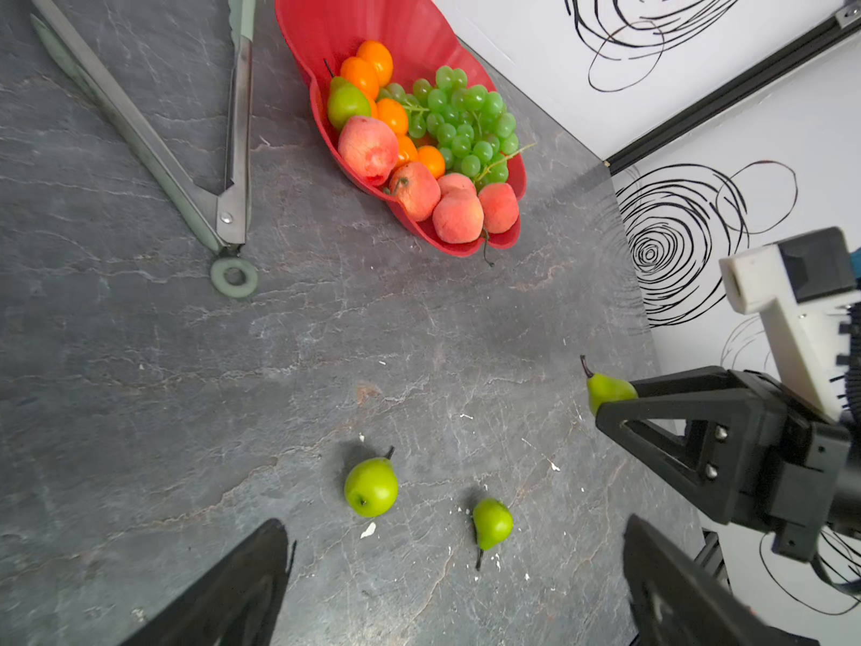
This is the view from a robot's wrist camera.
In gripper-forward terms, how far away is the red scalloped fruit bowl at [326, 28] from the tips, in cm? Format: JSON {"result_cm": 28.9}
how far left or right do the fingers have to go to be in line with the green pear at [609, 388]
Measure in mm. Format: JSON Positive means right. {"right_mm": 101}
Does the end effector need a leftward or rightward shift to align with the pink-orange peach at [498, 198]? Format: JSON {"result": "right"}
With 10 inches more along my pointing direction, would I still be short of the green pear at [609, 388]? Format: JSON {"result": false}
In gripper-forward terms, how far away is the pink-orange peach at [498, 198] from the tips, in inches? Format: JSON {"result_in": 11.1}
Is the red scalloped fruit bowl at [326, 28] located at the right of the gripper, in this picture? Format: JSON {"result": false}
